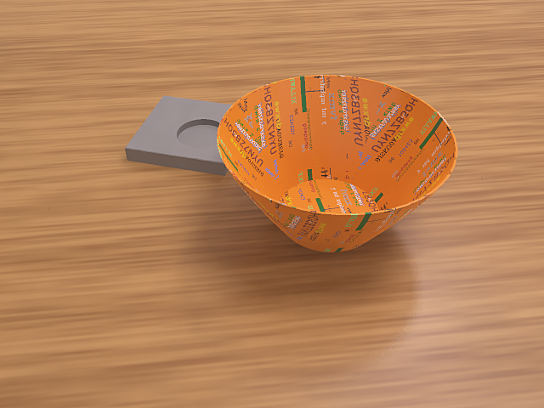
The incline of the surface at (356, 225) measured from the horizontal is 63°.
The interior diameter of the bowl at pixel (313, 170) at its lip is 14 centimetres.
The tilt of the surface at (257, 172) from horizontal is 59°.
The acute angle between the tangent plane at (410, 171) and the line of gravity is 30°.
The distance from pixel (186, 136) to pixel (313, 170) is 10 centimetres.
